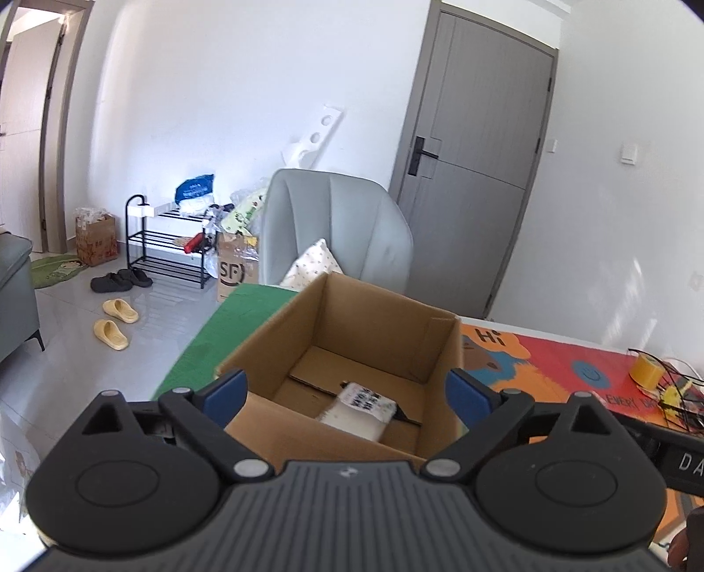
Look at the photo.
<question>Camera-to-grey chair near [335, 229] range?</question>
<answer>36.2 inches.</answer>
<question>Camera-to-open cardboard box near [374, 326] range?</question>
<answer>13.9 inches.</answer>
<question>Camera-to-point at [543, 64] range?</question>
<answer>54.3 inches.</answer>
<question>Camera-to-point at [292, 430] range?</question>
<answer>6.8 inches.</answer>
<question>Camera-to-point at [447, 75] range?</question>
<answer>58.7 inches.</answer>
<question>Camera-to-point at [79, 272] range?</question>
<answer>66.7 inches.</answer>
